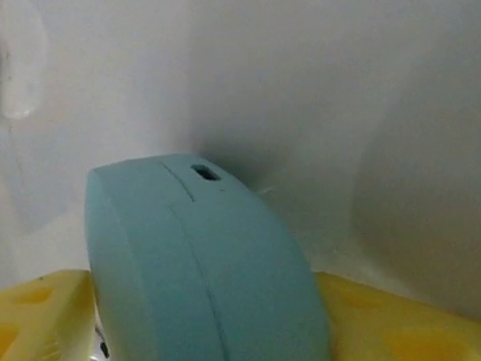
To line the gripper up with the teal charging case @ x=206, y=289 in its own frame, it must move 2.2cm up.
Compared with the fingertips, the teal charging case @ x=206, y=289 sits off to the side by 0.1cm right.
